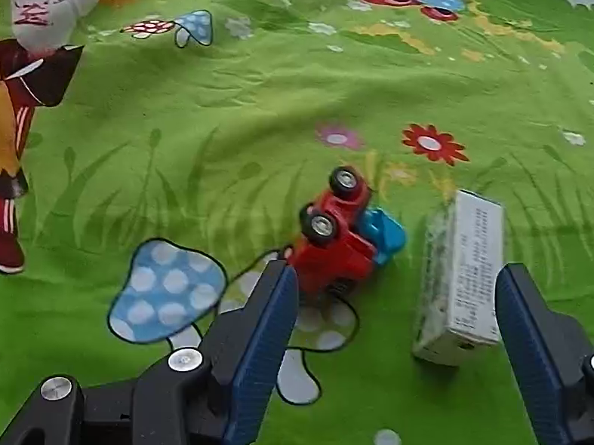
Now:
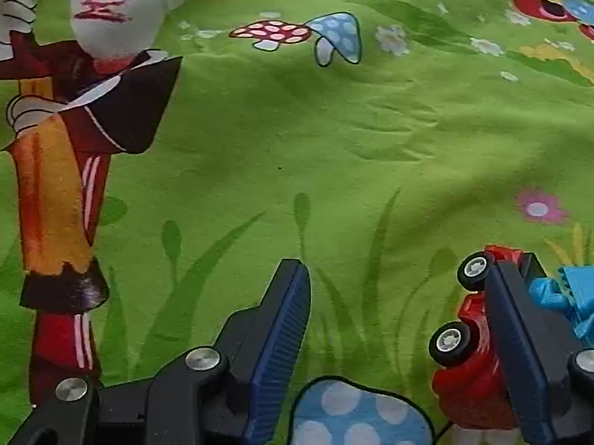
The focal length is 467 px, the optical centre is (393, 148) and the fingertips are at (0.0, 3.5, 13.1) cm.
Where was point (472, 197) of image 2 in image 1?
[276, 128]
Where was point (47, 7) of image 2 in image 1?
out of view
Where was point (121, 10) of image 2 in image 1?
[46, 18]
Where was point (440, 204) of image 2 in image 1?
[250, 132]
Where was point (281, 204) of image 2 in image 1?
[141, 135]
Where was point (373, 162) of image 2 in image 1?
[209, 108]
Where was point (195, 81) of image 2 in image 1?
[91, 59]
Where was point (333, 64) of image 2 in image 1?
[189, 46]
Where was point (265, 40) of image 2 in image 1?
[141, 32]
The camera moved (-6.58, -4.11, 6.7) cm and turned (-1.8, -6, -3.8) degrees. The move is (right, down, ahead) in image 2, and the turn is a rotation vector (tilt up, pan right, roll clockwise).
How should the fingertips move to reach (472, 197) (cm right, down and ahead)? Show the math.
In image 1: (276, 128)
Lens distortion: small
Corrected for the turn = (276, 128) rotated by (1.8, 6, 3.8) degrees = (329, 108)
Disparity in x = 329 − 472 = -143 px
Pixels from centre = 329 − 393 = -64 px
Depth = (focal length × move right − pixels from centre × move ahead) / disparity = (467 × (-6.58) − (-64) × 6.7) / (-143) = (-3072.86 − (-428.8)) / (-143) = -2644.06 / (-143) = 18.5 cm
Right of the camera = (x − centre x) × depth / focal length = (472 − 393) × 18.5 / 467 = 3.1 cm
Down from the camera = (y − centre y) × depth / focal length = (197 − 148) × 18.5 / 467 = 1.9 cm
Offset = (right, down, depth) − fingertips = (3.1, 1.9, 18.5) − (0.0, 3.5, 13.1) = (3.1, -1.6, 5.4) cm
Between the fingers? no
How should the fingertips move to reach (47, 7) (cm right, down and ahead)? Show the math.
In image 1: out of view, so can't triangulate
Depth by eye ≈ 15.1 cm
Right of the camera ≈ -14.7 cm
Down from the camera ≈ -6.0 cm
Offset = (right, down, depth) − fingertips = (-14.7, -6.0, 15.1) − (0.0, 3.5, 13.1) = (-14.7, -9.5, 2.0) cm
Between the fingers? no
